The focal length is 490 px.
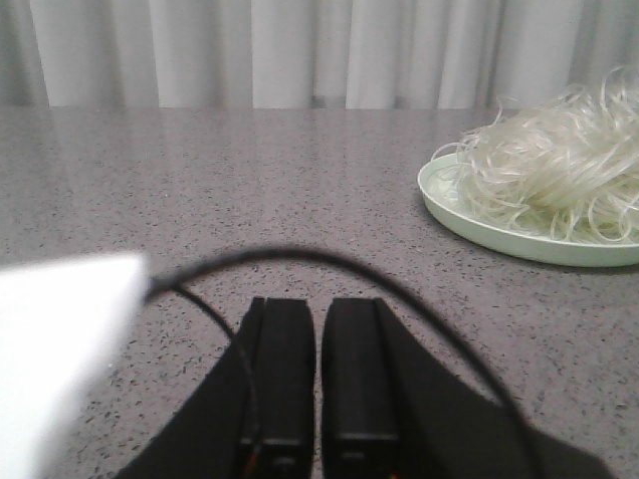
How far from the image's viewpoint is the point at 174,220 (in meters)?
0.36

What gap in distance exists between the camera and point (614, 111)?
31.8cm

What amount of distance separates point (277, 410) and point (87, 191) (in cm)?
39.4

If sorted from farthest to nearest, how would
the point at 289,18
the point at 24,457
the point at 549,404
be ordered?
the point at 289,18 → the point at 549,404 → the point at 24,457

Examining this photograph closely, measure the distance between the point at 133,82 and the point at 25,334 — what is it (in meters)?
0.59

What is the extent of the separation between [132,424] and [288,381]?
5.44 inches

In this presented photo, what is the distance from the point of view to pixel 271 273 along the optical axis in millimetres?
295

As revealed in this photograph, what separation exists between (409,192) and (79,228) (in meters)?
0.26

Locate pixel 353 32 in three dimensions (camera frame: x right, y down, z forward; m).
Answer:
(0.045, -0.275, 0.646)

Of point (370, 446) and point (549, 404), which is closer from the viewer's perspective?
point (370, 446)

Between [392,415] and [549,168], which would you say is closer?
[392,415]

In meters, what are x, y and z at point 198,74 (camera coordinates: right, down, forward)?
(-0.170, -0.232, 0.687)

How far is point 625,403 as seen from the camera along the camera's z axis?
205 millimetres

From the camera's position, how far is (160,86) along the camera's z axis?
67.8 cm

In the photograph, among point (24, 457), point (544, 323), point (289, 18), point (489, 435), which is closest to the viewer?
point (489, 435)

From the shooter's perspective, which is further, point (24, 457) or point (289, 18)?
point (289, 18)

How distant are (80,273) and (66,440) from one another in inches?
4.03

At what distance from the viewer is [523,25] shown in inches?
25.96

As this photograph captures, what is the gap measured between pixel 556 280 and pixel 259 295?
0.17 metres

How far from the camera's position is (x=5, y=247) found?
0.33 m

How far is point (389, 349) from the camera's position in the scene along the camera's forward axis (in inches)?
3.68

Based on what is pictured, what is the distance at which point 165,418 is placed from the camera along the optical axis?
198mm

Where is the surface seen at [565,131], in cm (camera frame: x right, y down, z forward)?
(15.9, -7.1, 31.9)
